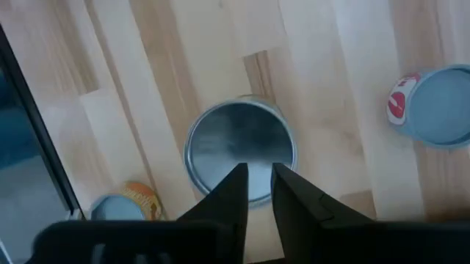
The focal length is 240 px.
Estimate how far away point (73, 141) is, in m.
0.272
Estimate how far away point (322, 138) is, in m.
0.235
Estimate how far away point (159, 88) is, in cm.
24.6
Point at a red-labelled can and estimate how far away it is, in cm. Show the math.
Position in the image: (437, 103)
Endpoints: (427, 72), (427, 144)
Size in pixels = 144 − 72 = 72 px
Real size ≈ 5.8 cm
Distance from the camera = focal length × real size ÷ size in pixels = 240 × 5.8 ÷ 72 = 19.3 cm
